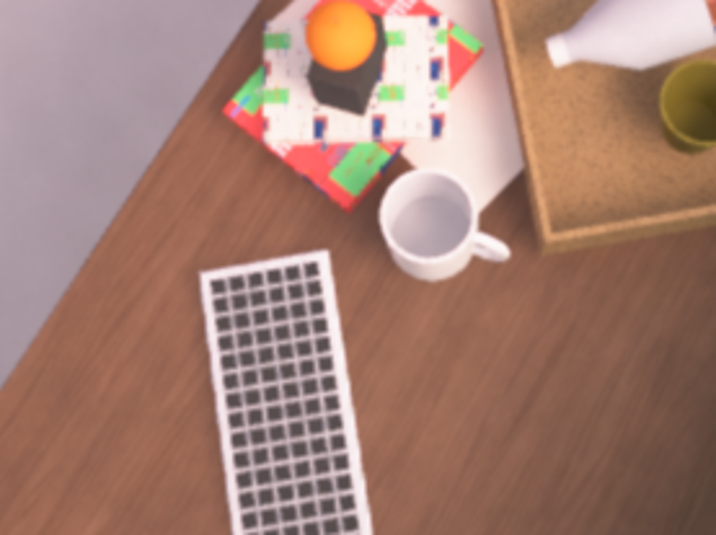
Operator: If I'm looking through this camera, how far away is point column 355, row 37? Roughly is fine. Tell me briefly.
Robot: In camera coordinates, point column 355, row 37 has a depth of 111 cm.
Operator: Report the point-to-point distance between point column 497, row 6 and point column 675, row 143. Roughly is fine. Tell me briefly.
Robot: Going straight from point column 497, row 6 to point column 675, row 143 covers 23 cm.
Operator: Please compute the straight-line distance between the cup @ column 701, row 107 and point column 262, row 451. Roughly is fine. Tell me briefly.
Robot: Going straight from the cup @ column 701, row 107 to point column 262, row 451 covers 56 cm.
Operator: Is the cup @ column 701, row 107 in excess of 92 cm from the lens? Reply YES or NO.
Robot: YES
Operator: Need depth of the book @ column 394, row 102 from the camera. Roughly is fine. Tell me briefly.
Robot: The book @ column 394, row 102 has a depth from the camera of 125 cm.
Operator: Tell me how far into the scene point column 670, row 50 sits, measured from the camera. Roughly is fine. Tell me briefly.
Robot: In this image, the depth of point column 670, row 50 is roughly 117 cm.
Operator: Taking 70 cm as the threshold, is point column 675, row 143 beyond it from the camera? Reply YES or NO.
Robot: YES
